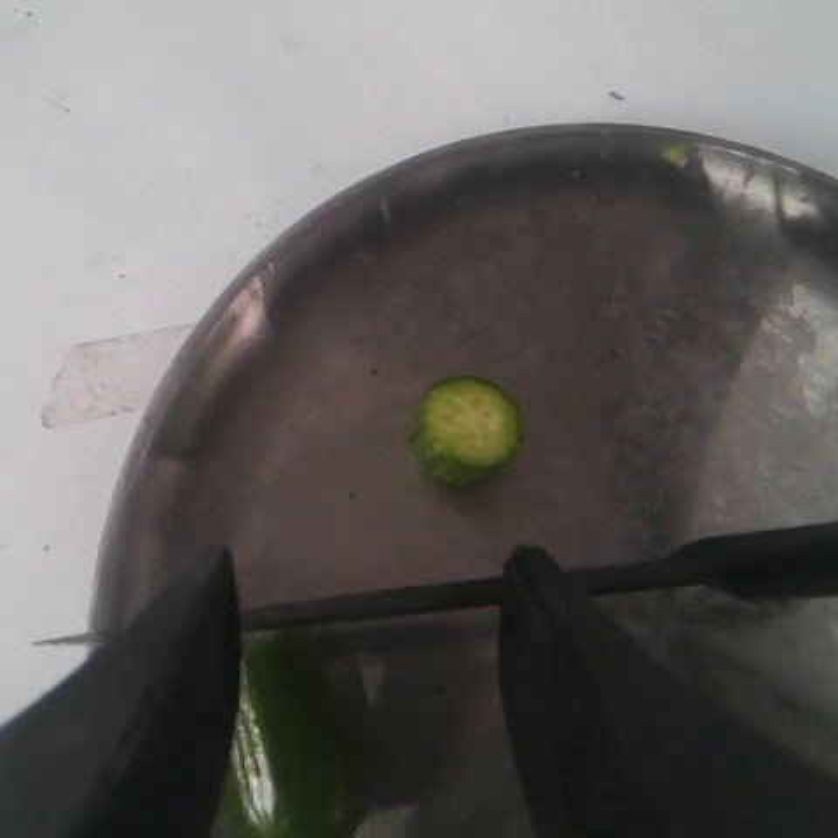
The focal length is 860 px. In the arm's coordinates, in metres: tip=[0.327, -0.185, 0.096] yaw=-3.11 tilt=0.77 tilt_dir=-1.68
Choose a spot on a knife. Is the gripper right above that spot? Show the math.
Knife: at (444, 599)
Where the gripper would land: (325, 657)
Error right in the image ≈ 0.027 m
Error up in the image ≈ 0.013 m
Image right, in the arm's axes = (cos(yaw), sin(yaw)) = (cos(-3.11), sin(-3.11)) = (-1.000, -0.032)
Image up, in the arm's axes = (-sin(yaw), cos(yaw)) = (0.032, -1.000)
Move = error right × image right + error up × image up = 0.027 × (-1.000, -0.032) + 0.013 × (0.032, -1.000) = (-0.027, -0.014) m
Target = tip + move = (0.327, -0.185) + (-0.027, -0.014) = (0.300, -0.199) m
Distance to move = √((-0.027)² + (-0.014)²) = 0.030 m
Lined up (within 0.02 m)? 0.030 ≥ 0.02, so no
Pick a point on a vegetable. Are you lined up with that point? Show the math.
Vegetable: at (285, 742)
Where the gripper would land: (325, 657)
Error right in the image ≈ -0.009 m
Error up in the image ≈ -0.016 m
Image right, in the arm's axes = (cos(yaw), sin(yaw)) = (cos(-3.11), sin(-3.11)) = (-1.000, -0.032)
Image up, in the arm's axes = (-sin(yaw), cos(yaw)) = (0.032, -1.000)
Move = error right × image right + error up × image up = -0.009 × (-1.000, -0.032) + (-0.016) × (0.032, -1.000) = (0.008, 0.016) m
Target = tip + move = (0.327, -0.185) + (0.008, 0.016) = (0.335, -0.169) m
Distance to move = √(0.008² + 0.016²) = 0.018 m
Lined up (within 0.02 m)? 0.018 < 0.02, so yes
